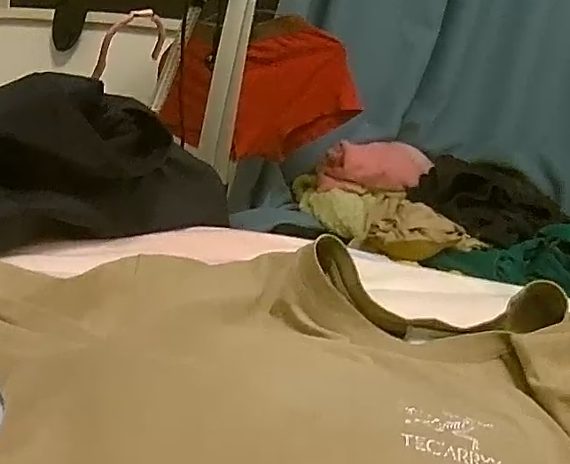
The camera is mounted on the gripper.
Find the distance between pixel column 139, row 404 and pixel column 120, row 158. (Unit: centimetres)
27.6
Would pixel column 382, row 353 be more than 30 centimetres from the camera in this shot? True or false?
True
Let me check the distance from pixel column 214, row 108 to pixel column 10, row 411. (Unit: centimetres)
83.2
Of pixel column 139, row 404 and pixel column 214, row 108, which one is farther from the camera?
pixel column 214, row 108
Pixel column 538, row 122 closer than pixel column 120, row 158? True or false?
False
Work out how far pixel column 10, row 411 is from the camera's viewpoint. (Unit: centimetres)
28.4
Pixel column 364, row 443 is how far from the camera, in centimetres?
30.2
Distance, pixel column 382, row 353 to pixel column 364, row 443, in centimetres?
10.4
